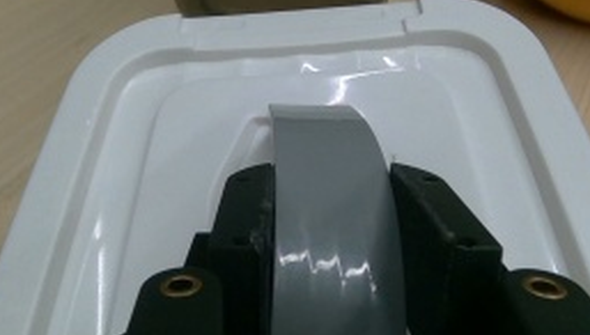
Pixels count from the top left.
Depth comparison of the spot at pixel column 47, row 216 and the spot at pixel column 375, row 196: the farther is the spot at pixel column 47, row 216.
From the viewpoint of this photo, the spot at pixel column 154, row 196 is 16 centimeters away.
The grey handle at pixel column 331, row 242 is at a depth of 9 centimeters.
